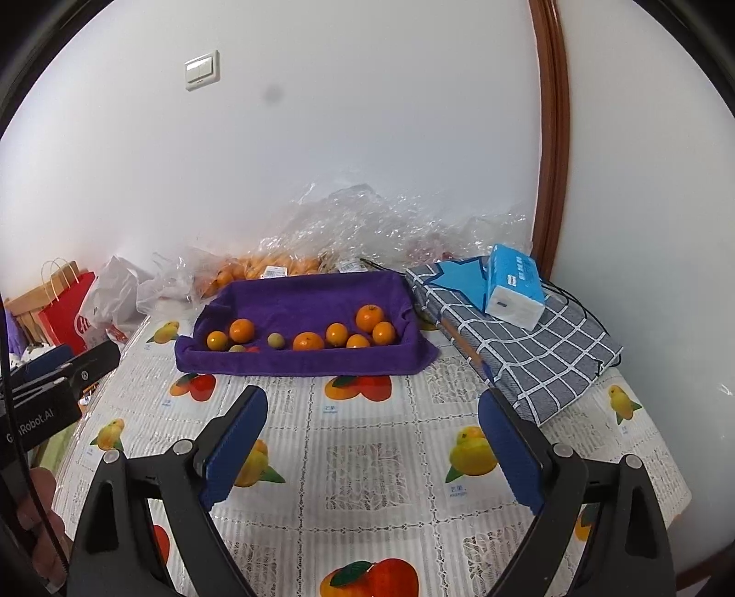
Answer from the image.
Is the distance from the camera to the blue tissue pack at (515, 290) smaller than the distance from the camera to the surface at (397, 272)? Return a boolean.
true

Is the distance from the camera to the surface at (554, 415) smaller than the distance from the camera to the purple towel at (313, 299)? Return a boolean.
true

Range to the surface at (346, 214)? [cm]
around 58.1 cm

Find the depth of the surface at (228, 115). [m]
around 0.450 m

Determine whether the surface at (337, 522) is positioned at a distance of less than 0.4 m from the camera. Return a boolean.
true

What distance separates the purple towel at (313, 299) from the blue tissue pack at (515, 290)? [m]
around 0.344 m

